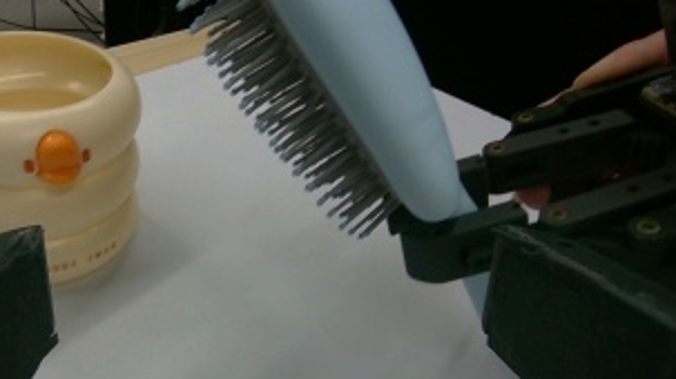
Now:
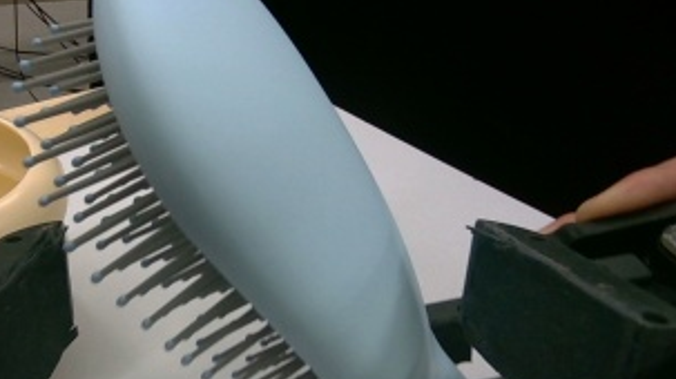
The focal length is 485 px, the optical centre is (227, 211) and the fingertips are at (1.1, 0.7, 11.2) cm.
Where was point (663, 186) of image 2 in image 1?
[646, 53]
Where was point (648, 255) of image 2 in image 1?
[632, 108]
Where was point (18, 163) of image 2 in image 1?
[98, 80]
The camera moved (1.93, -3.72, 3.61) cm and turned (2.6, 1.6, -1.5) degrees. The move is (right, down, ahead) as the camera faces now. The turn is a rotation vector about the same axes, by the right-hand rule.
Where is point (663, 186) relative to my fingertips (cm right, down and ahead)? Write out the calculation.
In image 1: (646, 53)
Lens distortion: small
Without the rotation = (646, 53) rotated by (-2.6, -1.6, 1.5) degrees = (621, 91)
Parallax in y = 91 − 186 = -95 px
Pixels from centre = 91 − 211 = -120 px
Depth = (focal length × move down − pixels from centre × move ahead) / parallax = (485 × (-3.72) − (-120) × 3.61) / (-95) = (-1804.2 − (-433.2)) / (-95) = -1371 / (-95) = 14.4 cm
Right of the camera ≈ 13.1 cm
Down from the camera ≈ -0.7 cm
Offset = (right, down, depth) − fingertips = (13.1, -0.7, 14.4) − (1.1, 0.7, 11.2) = (12.0, -1.4, 3.2) cm
Is that point where the fingertips would close? no
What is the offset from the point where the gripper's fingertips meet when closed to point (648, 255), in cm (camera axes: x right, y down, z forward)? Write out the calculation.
In image 1: (632, 108)
Lens distortion: small
Without the rotation = (632, 108) rotated by (-2.6, -1.6, 1.5) degrees = (609, 143)
Parallax in y = 143 − 255 = -112 px
Pixels from centre = 143 − 211 = -68 px
Depth = (focal length × move down − pixels from centre × move ahead) / parallax = (485 × (-3.72) − (-68) × 3.61) / (-112) = (-1804.2 − (-245.48)) / (-112) = -1558.72 / (-112) = 13.9 cm
Right of the camera = (x − centre x) × depth / focal length = (648 − 227) × 13.9 / 485 = 12.1 cm
Down from the camera = (y − centre y) × depth / focal length = (255 − 211) × 13.9 / 485 = 1.3 cm
Offset = (right, down, depth) − fingertips = (12.1, 1.3, 13.9) − (1.1, 0.7, 11.2) = (11.0, 0.6, 2.7) cm
Is that point where the fingertips would close? no
